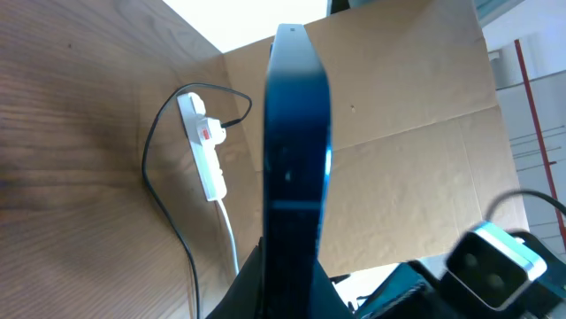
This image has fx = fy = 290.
When pixel (63, 159) and the phone at (295, 151) are compared by camera distance, the farther is pixel (63, 159).
As the crow flies, the brown cardboard sheet at (407, 133) to the phone at (295, 151) is 895 millimeters.
As for pixel (227, 279) and pixel (353, 34), the farther away is pixel (353, 34).
The brown cardboard sheet at (407, 133) lies at roughly 865 millimeters from the camera.
The camera sees pixel (225, 73) at a depth of 931 millimeters.
